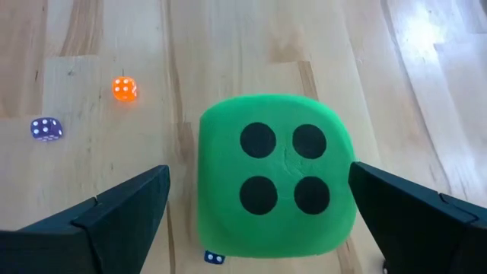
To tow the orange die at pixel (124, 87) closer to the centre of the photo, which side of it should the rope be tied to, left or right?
Right

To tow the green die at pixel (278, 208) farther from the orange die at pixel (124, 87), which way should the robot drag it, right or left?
Right

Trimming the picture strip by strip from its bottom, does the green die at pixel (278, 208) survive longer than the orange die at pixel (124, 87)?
No

